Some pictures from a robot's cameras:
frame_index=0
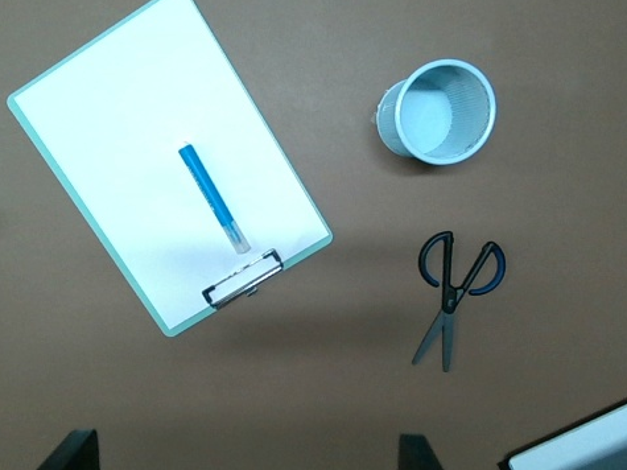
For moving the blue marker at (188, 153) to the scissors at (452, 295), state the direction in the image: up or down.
down
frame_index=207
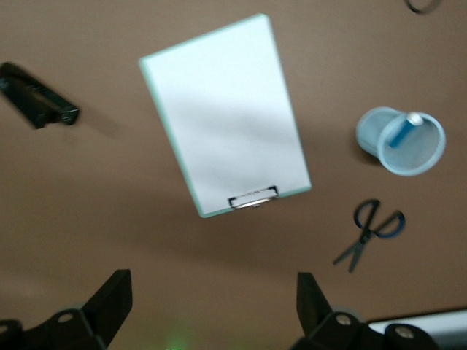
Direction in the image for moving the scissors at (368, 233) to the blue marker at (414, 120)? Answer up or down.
up
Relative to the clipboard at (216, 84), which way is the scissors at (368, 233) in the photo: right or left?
right
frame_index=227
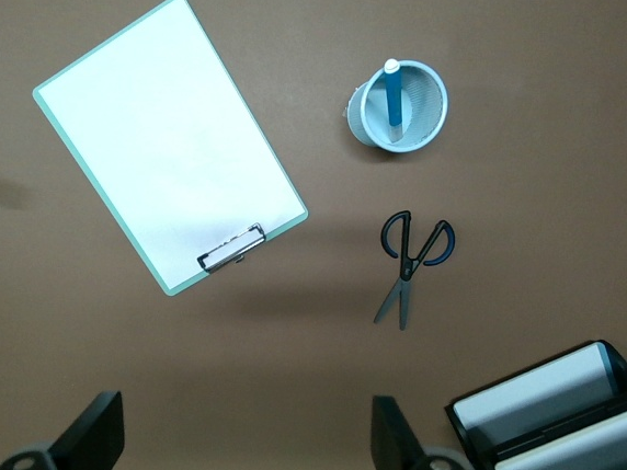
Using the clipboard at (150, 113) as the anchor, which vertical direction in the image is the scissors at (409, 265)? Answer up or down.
down
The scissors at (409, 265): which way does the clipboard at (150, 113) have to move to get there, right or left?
right
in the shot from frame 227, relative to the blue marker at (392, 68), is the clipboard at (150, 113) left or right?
left
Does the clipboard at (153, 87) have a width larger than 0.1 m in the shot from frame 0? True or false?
True
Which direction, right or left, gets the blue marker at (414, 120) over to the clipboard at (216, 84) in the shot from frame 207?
left
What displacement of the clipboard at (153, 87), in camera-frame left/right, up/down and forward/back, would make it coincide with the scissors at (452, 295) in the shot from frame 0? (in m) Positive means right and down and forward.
(0.326, 0.220, 0.046)
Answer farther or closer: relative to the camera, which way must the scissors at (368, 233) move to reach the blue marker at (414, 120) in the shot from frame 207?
closer
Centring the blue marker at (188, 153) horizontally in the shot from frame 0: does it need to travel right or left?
right
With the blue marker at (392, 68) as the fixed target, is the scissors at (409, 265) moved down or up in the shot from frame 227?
up
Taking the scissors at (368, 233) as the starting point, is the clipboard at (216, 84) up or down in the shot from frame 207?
up
